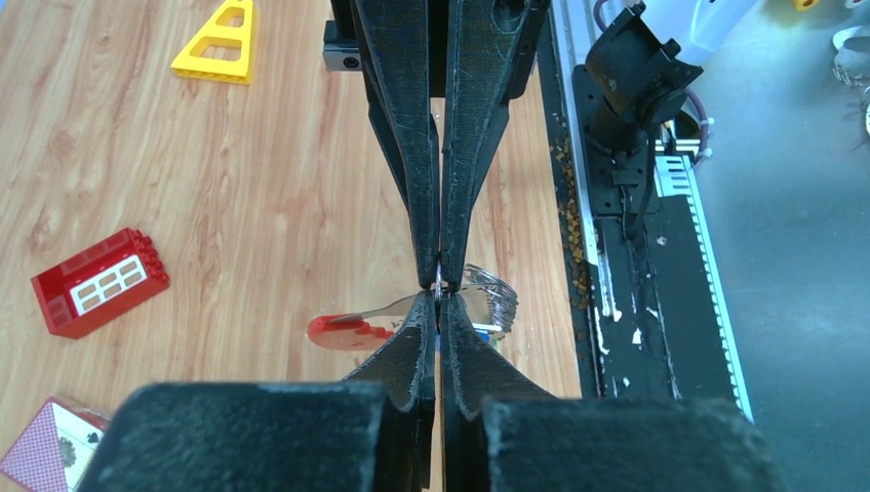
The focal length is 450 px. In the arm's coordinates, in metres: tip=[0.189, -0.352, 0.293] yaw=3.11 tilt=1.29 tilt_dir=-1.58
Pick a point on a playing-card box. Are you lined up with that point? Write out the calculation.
Playing-card box: at (43, 463)
Where the gripper would land, going straight down: (438, 302)
Error right in the picture ≈ -0.345 m
Error up in the picture ≈ -0.068 m
Picture right, in the arm's axes = (cos(yaw), sin(yaw)) = (cos(3.11), sin(3.11)) = (-1.000, 0.032)
Picture up, in the arm's axes = (-sin(yaw), cos(yaw)) = (-0.032, -1.000)
Move = error right × picture right + error up × picture up = -0.345 × (-1.000, 0.032) + (-0.068) × (-0.032, -1.000) = (0.347, 0.057) m
New position = tip + move = (0.189, -0.352) + (0.347, 0.057) = (0.536, -0.295) m
Length of the move = √(0.347² + 0.057²) = 0.352 m
Lined up (within 0.02 m)? 0.352 ≥ 0.02, so no
